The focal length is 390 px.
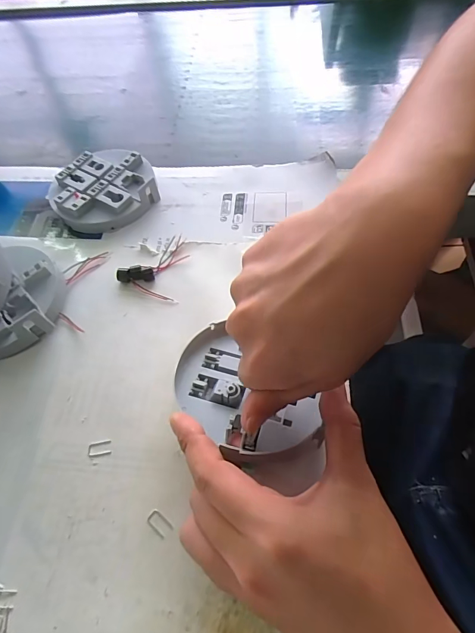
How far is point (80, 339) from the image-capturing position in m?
0.315

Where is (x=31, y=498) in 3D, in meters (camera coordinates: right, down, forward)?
(-0.136, 0.120, 0.259)

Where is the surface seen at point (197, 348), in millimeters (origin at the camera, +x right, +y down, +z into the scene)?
(-29, 23, 284)

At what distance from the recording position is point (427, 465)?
35.8cm

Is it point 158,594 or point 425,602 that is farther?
point 158,594

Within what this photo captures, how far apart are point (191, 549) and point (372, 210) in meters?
0.198

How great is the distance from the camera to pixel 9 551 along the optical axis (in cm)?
24.4

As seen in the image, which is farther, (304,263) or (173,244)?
(173,244)

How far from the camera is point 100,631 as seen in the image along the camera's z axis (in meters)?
0.220

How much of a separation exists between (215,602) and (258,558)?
7.5 centimetres

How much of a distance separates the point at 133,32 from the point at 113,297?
502mm

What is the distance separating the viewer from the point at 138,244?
0.363m

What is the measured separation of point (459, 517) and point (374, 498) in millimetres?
181

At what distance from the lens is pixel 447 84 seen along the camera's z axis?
8.21 inches

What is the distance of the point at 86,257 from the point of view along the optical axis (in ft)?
1.176

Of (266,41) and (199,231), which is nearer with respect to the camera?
(199,231)

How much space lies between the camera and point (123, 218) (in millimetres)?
371

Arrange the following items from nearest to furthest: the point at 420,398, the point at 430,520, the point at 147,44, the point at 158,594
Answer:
1. the point at 158,594
2. the point at 430,520
3. the point at 420,398
4. the point at 147,44

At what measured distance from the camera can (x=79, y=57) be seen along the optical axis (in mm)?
582

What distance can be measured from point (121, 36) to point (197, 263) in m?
0.483

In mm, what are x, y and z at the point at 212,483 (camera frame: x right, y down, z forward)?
(-13, 83, 195)

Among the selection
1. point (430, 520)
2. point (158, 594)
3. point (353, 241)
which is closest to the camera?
point (353, 241)

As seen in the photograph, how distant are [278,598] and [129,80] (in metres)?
0.589
